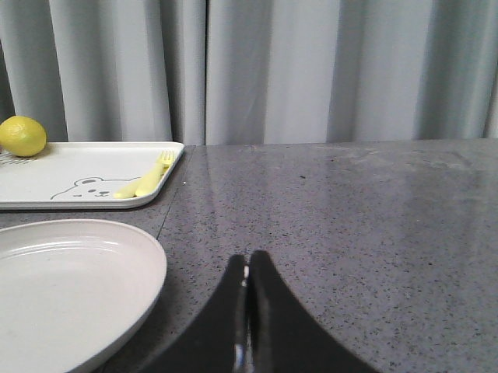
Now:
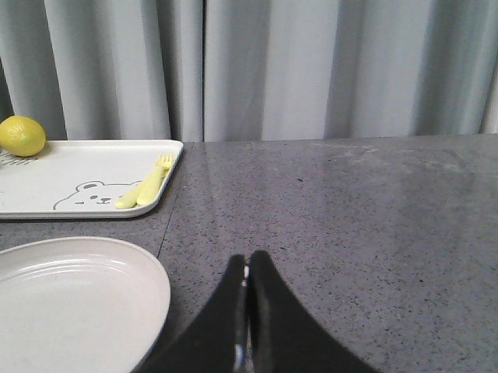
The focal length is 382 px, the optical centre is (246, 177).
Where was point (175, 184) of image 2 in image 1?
[175, 180]
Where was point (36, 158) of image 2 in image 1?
[35, 158]
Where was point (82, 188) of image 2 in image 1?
[81, 183]
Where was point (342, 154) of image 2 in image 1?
[345, 155]
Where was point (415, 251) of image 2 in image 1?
[422, 237]
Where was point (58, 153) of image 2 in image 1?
[58, 154]
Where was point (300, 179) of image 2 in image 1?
[303, 176]
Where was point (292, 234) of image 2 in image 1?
[295, 222]
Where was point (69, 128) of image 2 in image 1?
[70, 130]
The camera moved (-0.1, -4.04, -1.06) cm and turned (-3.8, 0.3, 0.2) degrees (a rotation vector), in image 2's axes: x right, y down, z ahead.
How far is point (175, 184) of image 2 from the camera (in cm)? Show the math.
Same point in image 1: (175, 180)
Lens distortion: small
Without the rotation = (175, 180) rotated by (3.8, -0.3, -0.2) degrees = (173, 155)
Shift in y = 155 - 184 = -29 px
Pixels from centre = 155 - 177 = -22 px
Depth = (focal length * move down - pixels from centre * move ahead) / shift = (382 * (-4.04) - (-22) * (-1.06)) / (-29) = (-1543.28 - 23.32) / (-29) = -1566.6 / (-29) = 54.0 cm
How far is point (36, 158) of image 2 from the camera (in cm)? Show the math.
Same point in image 1: (35, 158)
Lens distortion: small
Without the rotation = (35, 158) rotated by (3.8, -0.3, -0.2) degrees = (31, 133)
Shift in y = 133 - 158 = -25 px
Pixels from centre = 133 - 177 = -44 px
Depth = (focal length * move down - pixels from centre * move ahead) / shift = (382 * (-4.04) - (-44) * (-1.06)) / (-25) = (-1543.28 - 46.64) / (-25) = -1589.92 / (-25) = 63.6 cm
